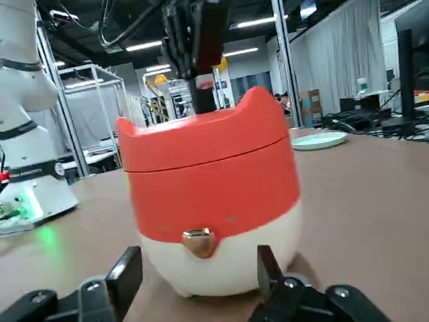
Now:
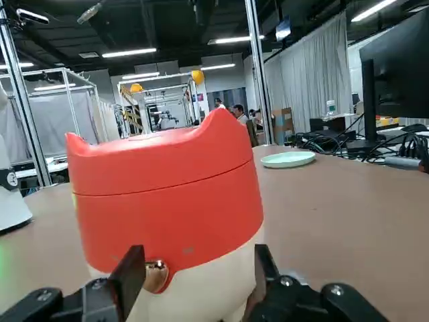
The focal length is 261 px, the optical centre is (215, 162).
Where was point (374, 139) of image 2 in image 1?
[412, 116]
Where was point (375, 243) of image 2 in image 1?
[414, 217]
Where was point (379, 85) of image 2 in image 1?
[417, 57]
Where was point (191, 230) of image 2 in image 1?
[235, 200]
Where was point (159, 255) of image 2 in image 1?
[206, 223]
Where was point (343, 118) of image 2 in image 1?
[377, 96]
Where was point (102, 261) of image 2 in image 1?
[154, 231]
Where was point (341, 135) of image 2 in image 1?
[375, 113]
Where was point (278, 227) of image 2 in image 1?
[312, 205]
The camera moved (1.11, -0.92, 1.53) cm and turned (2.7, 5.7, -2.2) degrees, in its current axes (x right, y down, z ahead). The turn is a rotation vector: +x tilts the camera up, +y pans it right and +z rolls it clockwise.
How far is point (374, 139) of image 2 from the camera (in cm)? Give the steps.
Match in image 1: (412, 116)
Lens distortion: small
Without the rotation = (412, 116) rotated by (-2.7, -5.7, 2.2) degrees = (374, 138)
Parallax in y = 138 − 139 = -1 px, too small to triangulate
Depth by eye ≈ 98.6 cm
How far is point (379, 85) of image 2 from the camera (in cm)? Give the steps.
Match in image 1: (417, 57)
Lens distortion: small
Without the rotation = (417, 57) rotated by (-2.7, -5.7, 2.2) degrees = (379, 84)
Parallax in y = 84 − 85 = -1 px, too small to triangulate
Depth by eye ≈ 102.9 cm
